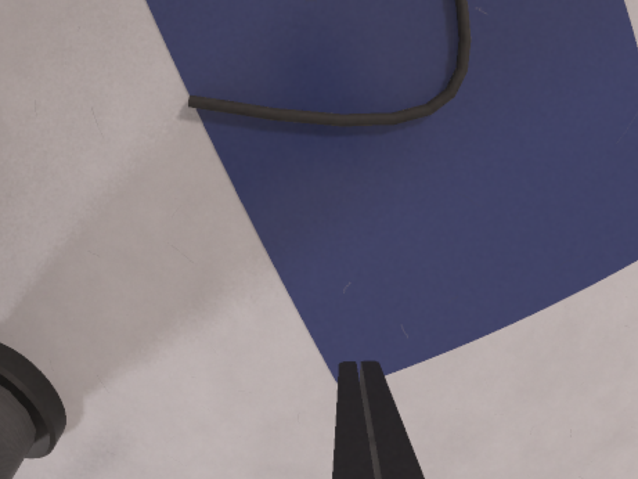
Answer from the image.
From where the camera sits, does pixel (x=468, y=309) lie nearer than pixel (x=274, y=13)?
no
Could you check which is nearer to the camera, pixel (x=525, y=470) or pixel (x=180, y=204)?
pixel (x=180, y=204)
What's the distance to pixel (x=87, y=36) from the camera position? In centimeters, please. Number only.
17.1
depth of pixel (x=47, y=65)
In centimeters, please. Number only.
17.5
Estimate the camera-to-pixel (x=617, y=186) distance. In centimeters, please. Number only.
19.9
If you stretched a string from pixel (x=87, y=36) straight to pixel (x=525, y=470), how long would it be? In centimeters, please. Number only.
37.1
